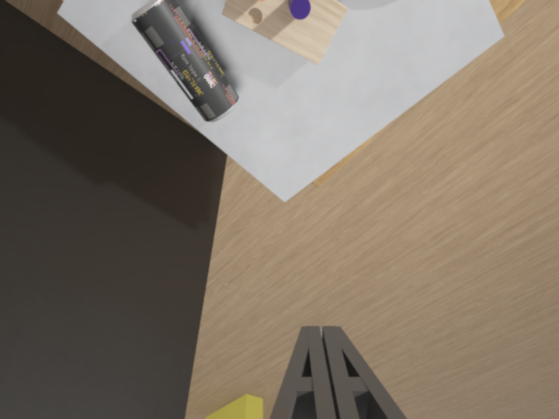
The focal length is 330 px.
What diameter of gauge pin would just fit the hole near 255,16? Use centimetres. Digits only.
1.5
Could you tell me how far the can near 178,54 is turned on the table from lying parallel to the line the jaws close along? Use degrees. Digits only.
61
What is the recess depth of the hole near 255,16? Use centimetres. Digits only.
0.7
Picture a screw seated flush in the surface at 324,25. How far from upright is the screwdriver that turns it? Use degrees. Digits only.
0
